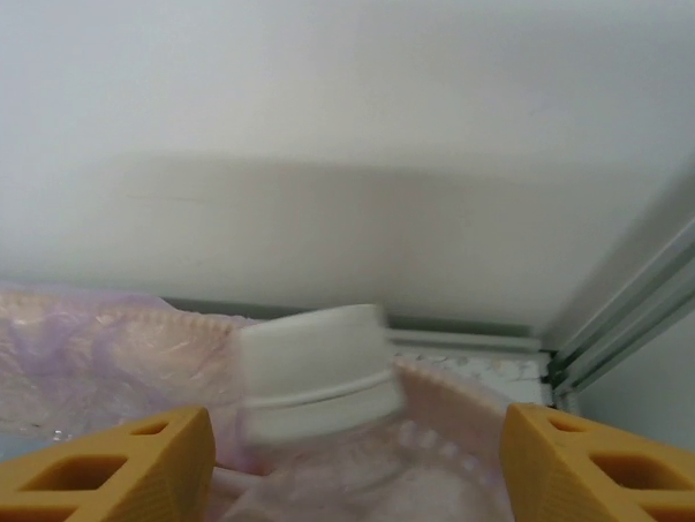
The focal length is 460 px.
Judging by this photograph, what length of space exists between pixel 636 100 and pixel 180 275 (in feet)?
1.295

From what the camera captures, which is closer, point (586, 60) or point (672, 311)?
point (586, 60)

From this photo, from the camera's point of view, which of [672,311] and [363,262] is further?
[363,262]

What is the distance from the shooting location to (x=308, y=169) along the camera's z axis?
32.8 centimetres

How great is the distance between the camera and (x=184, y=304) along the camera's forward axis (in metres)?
0.485

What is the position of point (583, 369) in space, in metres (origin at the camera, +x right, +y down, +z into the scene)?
(0.223, 0.102, 0.423)

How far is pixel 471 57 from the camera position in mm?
253

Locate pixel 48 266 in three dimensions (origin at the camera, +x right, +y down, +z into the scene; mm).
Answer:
(-289, 6, 440)

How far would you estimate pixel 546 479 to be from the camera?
0.074 meters

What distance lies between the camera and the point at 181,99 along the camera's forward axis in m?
0.285

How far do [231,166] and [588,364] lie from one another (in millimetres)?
358

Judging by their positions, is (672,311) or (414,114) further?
(672,311)

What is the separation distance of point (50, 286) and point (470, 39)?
0.458 metres

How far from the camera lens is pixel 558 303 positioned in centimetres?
44.4

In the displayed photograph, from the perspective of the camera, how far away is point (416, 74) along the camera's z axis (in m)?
0.263

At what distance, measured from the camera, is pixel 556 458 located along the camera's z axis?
0.070 m

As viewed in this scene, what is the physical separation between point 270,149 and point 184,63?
0.245ft
